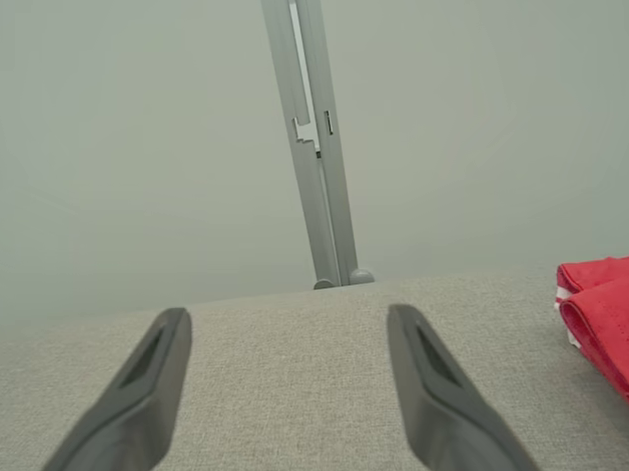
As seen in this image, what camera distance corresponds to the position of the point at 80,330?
510 millimetres

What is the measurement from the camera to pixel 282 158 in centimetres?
77.6

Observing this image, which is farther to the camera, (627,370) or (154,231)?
(154,231)

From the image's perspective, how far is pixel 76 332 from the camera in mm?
506

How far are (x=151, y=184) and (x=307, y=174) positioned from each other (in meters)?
0.26

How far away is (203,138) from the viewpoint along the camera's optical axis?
0.77 metres

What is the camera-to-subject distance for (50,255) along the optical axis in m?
0.86

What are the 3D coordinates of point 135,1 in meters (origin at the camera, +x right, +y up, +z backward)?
(-0.253, 0.331, -0.706)

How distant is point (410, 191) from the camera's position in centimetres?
78.5

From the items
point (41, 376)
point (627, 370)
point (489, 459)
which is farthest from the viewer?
point (41, 376)

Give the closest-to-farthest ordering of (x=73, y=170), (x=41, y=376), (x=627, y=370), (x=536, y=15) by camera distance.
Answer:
(x=627, y=370) → (x=41, y=376) → (x=536, y=15) → (x=73, y=170)

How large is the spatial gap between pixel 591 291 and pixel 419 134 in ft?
1.63

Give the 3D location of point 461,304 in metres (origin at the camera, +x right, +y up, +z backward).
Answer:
(0.124, -0.059, -0.428)

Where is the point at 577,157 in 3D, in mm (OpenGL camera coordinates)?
(375, 110, -753)

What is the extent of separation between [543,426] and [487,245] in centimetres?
55.2

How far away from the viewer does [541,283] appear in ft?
1.47

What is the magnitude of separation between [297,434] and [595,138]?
0.65 metres

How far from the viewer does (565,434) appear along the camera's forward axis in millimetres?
273

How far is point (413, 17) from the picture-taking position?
0.70 m

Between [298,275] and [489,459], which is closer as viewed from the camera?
[489,459]

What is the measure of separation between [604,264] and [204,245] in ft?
2.04

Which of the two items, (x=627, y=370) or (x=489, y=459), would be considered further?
(x=627, y=370)

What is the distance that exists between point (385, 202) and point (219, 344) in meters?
0.44
